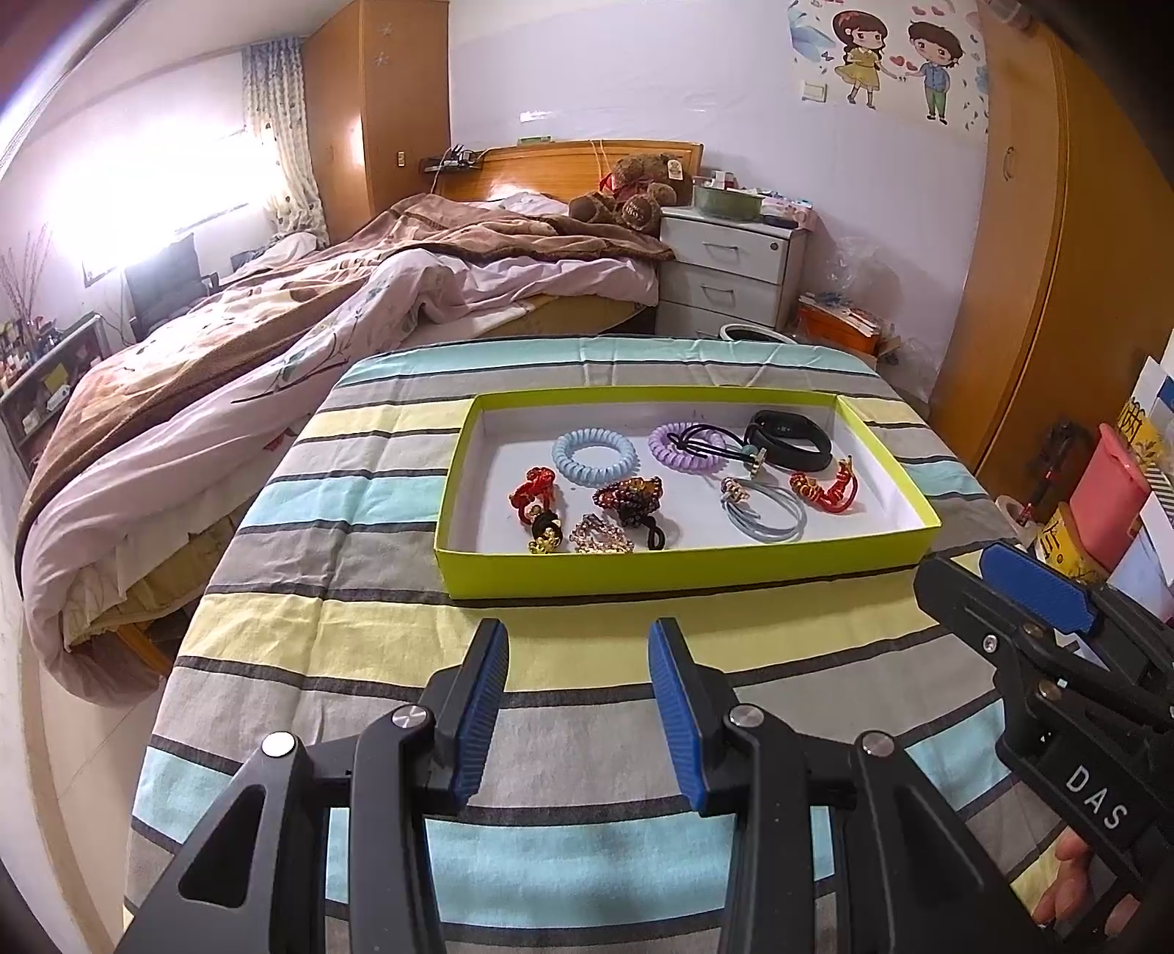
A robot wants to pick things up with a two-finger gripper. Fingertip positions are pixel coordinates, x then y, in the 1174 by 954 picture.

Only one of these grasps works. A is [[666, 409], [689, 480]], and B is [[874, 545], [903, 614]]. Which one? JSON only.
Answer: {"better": "A", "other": "off_balance"}

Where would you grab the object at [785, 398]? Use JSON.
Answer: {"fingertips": [[734, 542], [751, 621]]}

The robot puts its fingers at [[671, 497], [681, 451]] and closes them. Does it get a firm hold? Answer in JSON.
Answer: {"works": false, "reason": "misses"}

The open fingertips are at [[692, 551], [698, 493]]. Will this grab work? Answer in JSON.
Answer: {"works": false, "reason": "misses"}

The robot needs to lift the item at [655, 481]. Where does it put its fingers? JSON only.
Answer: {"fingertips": [[608, 552], [638, 467]]}

